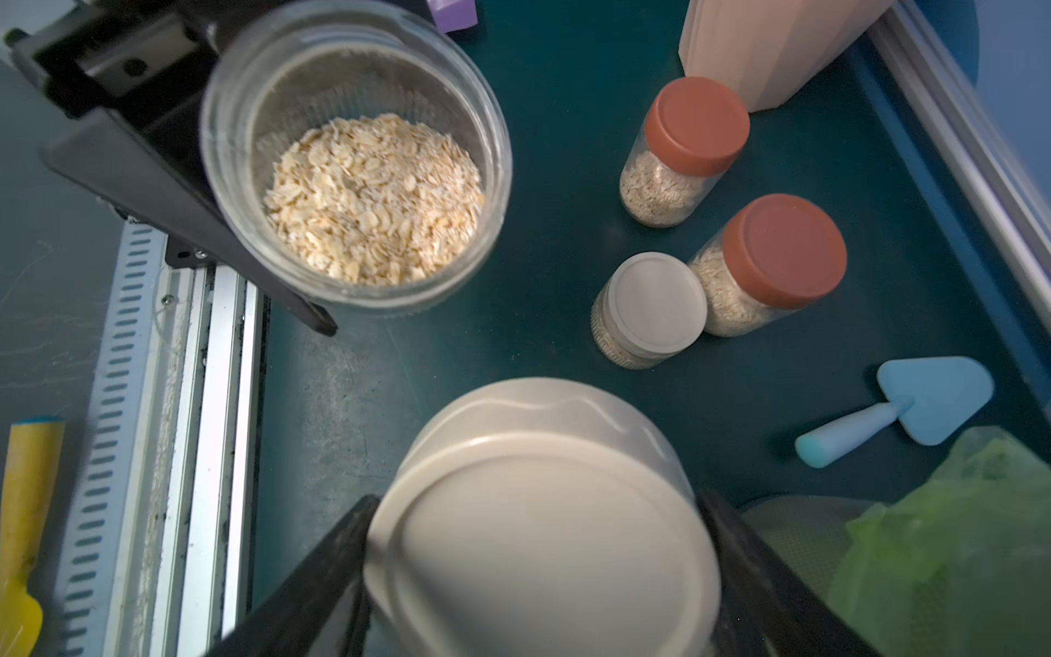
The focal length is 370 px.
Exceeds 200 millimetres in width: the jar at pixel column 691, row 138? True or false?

false

